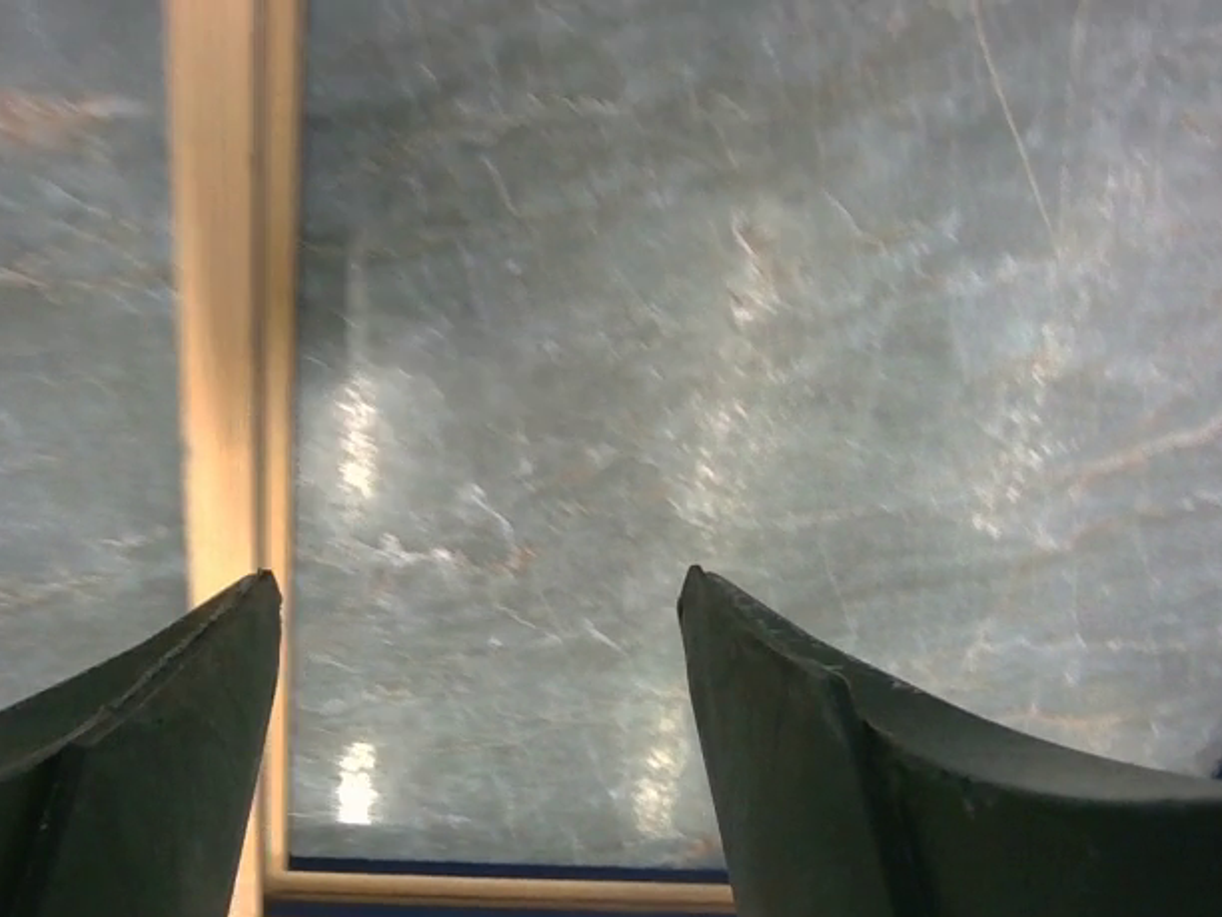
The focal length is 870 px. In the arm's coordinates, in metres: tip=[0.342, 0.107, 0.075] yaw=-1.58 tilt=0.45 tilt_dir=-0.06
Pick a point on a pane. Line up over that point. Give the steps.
Pane: at (811, 290)
Where the gripper would land: (477, 445)
Error right in the image ~ 0.077 m
Error up in the image ~ 0.037 m
Image right, in the arm's axes = (cos(yaw), sin(yaw)) = (cos(-1.58), sin(-1.58)) = (-0.009, -1.000)
Image up, in the arm's axes = (-sin(yaw), cos(yaw)) = (1.000, -0.009)
Move = error right * image right + error up * image up = 0.077 * (-0.009, -1.000) + 0.037 * (1.000, -0.009) = (0.036, -0.077) m
Target = tip + move = (0.342, 0.107) + (0.036, -0.077) = (0.378, 0.030) m
Distance to move = sqrt(0.036**2 + (-0.077)**2) = 0.085 m
Lined up before moving (within 0.02 m)? 0.085 >= 0.02, so no
